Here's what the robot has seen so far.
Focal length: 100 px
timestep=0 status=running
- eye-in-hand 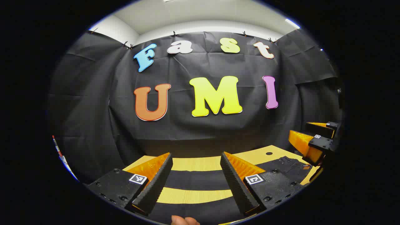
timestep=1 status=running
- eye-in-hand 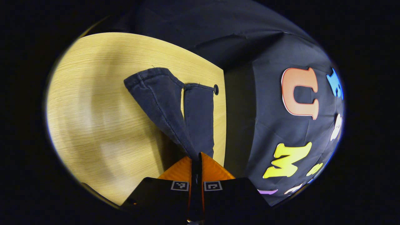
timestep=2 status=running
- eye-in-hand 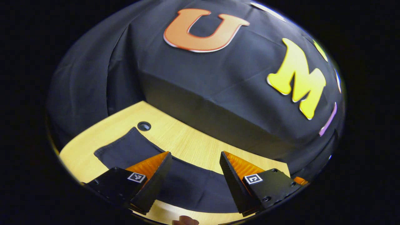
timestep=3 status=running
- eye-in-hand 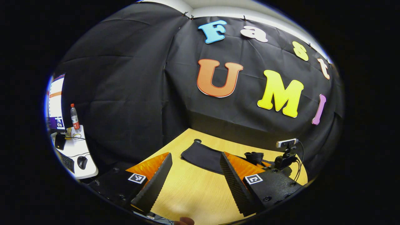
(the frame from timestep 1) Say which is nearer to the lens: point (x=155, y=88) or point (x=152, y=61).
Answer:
point (x=155, y=88)
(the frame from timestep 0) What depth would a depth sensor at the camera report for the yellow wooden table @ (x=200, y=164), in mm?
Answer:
504
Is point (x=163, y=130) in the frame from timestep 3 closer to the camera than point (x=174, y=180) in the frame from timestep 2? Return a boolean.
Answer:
false
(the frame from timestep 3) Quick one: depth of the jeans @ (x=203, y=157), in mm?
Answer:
483
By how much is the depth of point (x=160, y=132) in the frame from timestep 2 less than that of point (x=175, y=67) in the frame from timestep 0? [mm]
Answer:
243
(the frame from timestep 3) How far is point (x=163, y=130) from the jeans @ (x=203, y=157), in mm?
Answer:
536
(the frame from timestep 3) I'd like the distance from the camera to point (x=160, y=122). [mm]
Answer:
832
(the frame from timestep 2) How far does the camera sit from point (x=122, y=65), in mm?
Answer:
356
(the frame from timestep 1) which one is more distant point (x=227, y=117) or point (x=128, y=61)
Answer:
point (x=227, y=117)
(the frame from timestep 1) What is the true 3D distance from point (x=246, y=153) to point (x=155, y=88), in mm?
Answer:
597
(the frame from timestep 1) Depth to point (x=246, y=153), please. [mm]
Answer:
510
